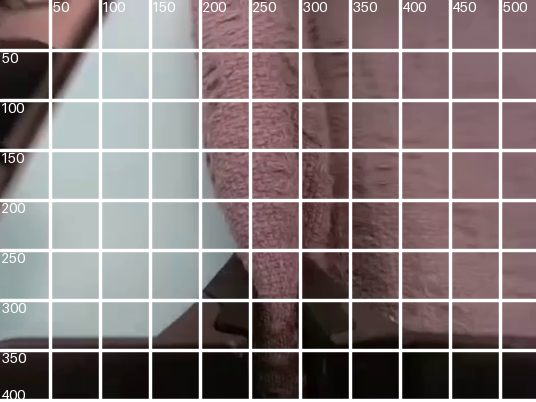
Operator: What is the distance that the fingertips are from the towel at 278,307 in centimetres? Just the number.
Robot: 3.2
